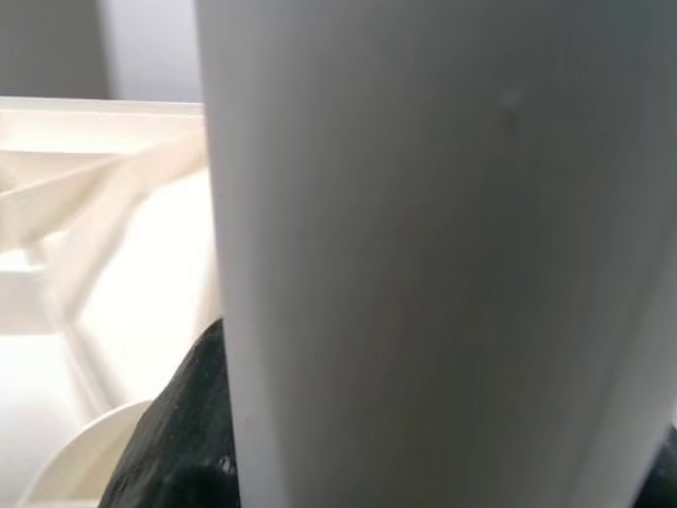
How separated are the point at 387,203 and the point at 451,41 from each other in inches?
0.57

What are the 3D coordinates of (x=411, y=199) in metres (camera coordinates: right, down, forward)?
(0.007, -0.005, 0.047)

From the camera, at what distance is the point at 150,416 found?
6.4 cm

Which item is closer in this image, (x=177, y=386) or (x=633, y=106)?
(x=633, y=106)

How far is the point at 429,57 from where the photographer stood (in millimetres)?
43

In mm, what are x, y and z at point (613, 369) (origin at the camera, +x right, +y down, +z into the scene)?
(29, 12, 54)

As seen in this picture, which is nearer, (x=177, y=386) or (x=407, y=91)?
(x=407, y=91)

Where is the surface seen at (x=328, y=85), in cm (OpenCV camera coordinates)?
(-0.1, -1.5, 4.6)

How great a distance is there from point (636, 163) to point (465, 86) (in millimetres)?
16

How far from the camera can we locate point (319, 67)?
4.6cm

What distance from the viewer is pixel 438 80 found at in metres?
0.043

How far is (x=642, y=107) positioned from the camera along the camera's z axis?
0.141 ft

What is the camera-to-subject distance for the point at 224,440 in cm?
5.8

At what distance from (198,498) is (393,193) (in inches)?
1.55

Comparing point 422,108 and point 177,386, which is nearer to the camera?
point 422,108

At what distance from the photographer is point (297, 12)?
1.76 inches

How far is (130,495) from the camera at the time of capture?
56 mm

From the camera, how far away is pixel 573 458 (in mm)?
58

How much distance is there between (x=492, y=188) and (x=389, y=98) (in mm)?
12
